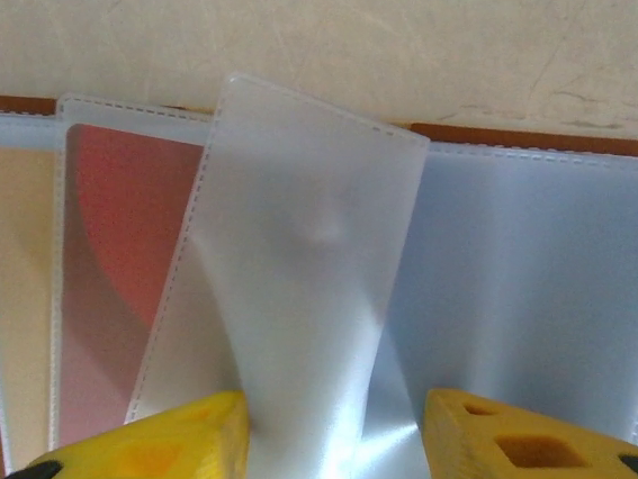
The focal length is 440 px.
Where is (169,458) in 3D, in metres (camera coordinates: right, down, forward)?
(-0.024, 0.036, 0.072)

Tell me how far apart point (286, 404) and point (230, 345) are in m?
0.016

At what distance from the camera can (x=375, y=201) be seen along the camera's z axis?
80mm

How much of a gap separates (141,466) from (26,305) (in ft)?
0.202

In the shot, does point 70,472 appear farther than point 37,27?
No

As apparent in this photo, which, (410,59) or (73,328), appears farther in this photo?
(73,328)

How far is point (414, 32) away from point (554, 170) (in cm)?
3.7

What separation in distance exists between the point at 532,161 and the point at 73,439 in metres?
0.125

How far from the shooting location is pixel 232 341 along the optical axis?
0.293ft

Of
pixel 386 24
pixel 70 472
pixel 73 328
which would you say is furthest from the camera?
pixel 73 328

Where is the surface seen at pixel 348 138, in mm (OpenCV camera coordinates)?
(5, -18, 79)

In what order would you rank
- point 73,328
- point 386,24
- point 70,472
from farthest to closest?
point 73,328 > point 386,24 > point 70,472

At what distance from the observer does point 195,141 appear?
0.290 ft

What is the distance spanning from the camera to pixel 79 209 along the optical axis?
9.7cm

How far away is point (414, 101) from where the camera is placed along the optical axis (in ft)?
0.276

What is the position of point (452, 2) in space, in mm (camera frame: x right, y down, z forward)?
(24, -43, 80)

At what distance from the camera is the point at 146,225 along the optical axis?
0.303 ft

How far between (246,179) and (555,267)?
6.1 centimetres

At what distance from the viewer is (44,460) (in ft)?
0.213

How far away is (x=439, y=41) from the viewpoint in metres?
0.081

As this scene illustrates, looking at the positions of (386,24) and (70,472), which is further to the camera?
(386,24)

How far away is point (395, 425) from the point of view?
3.54 inches

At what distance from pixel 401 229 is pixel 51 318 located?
0.088 m
